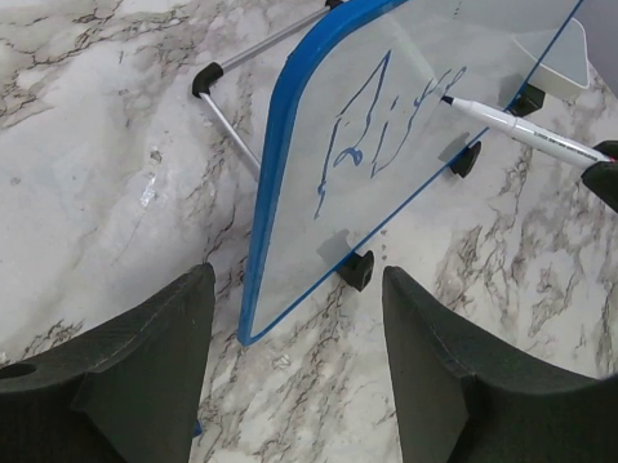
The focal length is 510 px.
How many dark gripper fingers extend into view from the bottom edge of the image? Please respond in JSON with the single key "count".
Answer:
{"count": 2}
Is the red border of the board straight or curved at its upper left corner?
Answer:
Curved, but the border is blue.
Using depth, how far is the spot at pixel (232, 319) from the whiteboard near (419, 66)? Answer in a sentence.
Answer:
My estimate is 19.0 centimetres.
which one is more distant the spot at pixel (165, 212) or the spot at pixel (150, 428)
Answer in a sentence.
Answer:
That's the spot at pixel (165, 212).
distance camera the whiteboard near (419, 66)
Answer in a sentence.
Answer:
The depth is 16.9 centimetres.
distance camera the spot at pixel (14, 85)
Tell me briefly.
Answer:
Looks like 27.1 centimetres.
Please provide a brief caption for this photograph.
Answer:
Marker drawing on a small whiteboard
